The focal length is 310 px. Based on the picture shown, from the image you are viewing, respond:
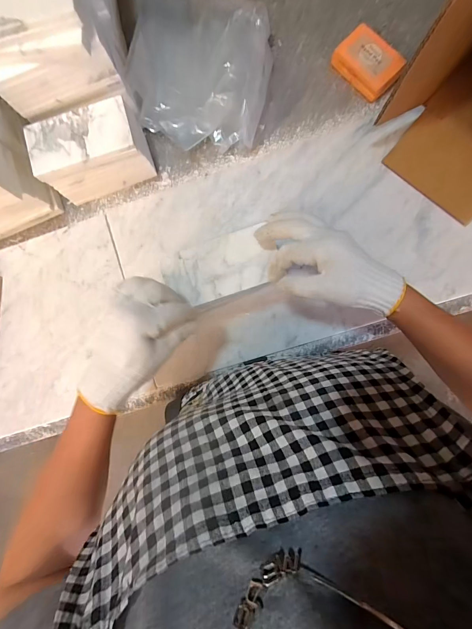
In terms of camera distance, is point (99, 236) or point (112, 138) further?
point (99, 236)

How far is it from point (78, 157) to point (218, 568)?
0.50 m

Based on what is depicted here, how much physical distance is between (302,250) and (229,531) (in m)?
0.26

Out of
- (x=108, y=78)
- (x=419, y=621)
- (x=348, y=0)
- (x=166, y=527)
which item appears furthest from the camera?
(x=348, y=0)

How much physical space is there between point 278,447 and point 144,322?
0.18 m

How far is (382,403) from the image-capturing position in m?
0.20

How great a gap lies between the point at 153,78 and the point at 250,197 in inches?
9.76

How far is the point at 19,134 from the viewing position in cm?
46.7

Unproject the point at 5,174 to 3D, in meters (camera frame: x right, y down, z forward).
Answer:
(-0.308, -0.187, 0.417)

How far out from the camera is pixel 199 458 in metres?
0.20

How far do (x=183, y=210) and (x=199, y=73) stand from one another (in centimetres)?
23.1

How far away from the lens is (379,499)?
158 mm

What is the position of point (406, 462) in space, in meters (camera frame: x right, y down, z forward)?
(0.092, 0.080, 0.169)

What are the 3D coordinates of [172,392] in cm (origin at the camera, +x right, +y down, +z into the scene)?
(-10.3, 12.6, 50.5)

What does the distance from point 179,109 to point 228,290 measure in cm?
32.5

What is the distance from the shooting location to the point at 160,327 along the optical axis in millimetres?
322

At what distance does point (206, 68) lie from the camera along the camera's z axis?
51.8 centimetres

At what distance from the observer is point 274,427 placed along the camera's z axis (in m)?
0.20

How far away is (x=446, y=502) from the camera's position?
0.15 metres

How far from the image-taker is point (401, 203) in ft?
1.58

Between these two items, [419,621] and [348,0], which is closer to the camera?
[419,621]

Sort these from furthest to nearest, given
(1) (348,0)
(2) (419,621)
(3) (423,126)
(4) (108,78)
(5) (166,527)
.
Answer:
(1) (348,0), (3) (423,126), (4) (108,78), (5) (166,527), (2) (419,621)

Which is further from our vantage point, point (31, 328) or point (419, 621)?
point (31, 328)
